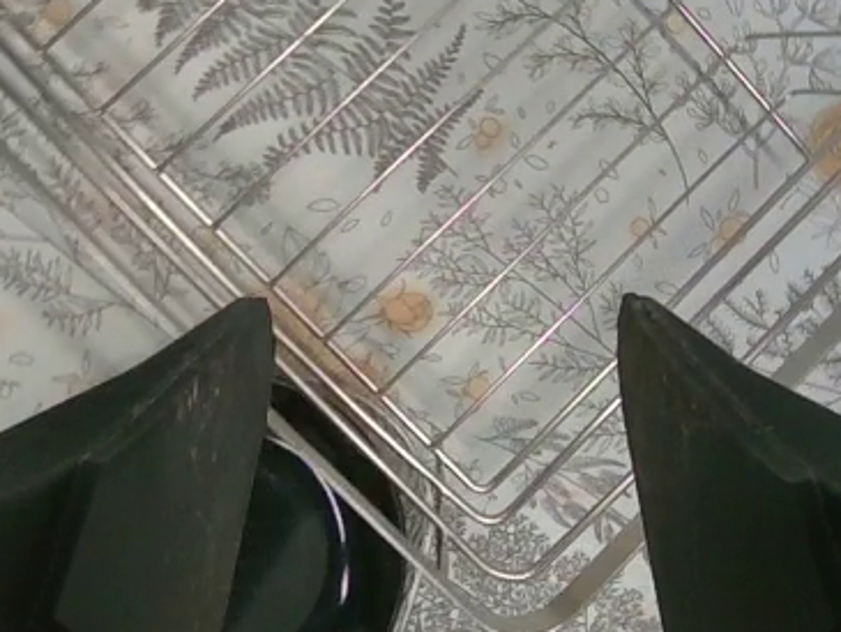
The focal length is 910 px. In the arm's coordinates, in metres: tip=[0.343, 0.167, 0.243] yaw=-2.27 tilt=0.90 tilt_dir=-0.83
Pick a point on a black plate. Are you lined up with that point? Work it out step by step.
Black plate: pixel (321, 584)
Spot straight below the gripper: (358, 259)
Error right in the picture ≈ -0.014 m
Error up in the picture ≈ -0.127 m
Picture right, in the arm's axes = (cos(yaw), sin(yaw)) = (cos(-2.27), sin(-2.27)) = (-0.644, -0.765)
Picture up, in the arm's axes = (-sin(yaw), cos(yaw)) = (0.765, -0.644)
Move = error right × picture right + error up × picture up = -0.014 × (-0.644, -0.765) + (-0.127) × (0.765, -0.644) = (-0.088, 0.092) m
Target = tip + move = (0.343, 0.167) + (-0.088, 0.092) = (0.255, 0.259) m
Distance to move = √((-0.088)² + 0.092²) = 0.127 m
Lined up (within 0.02 m)? 0.127 ≥ 0.02, so no
